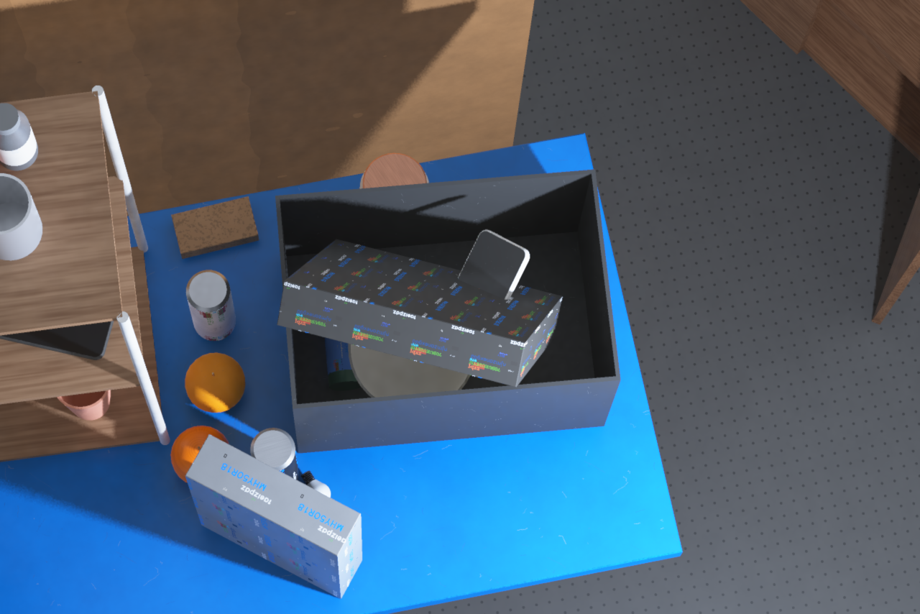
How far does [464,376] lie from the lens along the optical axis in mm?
3005

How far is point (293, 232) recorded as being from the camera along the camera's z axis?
3.04m

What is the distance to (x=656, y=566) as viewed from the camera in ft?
12.72

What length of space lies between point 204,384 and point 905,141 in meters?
1.54

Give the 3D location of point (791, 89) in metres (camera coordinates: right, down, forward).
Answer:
(0.551, -0.361, 4.117)

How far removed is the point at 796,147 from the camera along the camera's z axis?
4.09 metres

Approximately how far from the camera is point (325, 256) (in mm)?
2925

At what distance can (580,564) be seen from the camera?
3.03m

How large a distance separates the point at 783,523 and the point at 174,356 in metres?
1.22

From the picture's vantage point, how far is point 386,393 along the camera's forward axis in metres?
3.02

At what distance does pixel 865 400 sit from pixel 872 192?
355 mm

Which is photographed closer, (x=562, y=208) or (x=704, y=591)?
(x=562, y=208)

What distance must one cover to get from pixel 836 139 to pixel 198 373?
1476 mm

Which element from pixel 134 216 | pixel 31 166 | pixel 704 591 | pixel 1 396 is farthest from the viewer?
pixel 704 591

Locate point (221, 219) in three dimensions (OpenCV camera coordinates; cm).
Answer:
(-30.0, -11.0, 311.6)

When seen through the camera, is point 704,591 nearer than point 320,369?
No

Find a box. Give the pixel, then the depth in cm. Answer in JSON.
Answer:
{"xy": [418, 312], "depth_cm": 278.9}

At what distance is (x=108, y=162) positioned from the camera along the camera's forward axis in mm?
3760
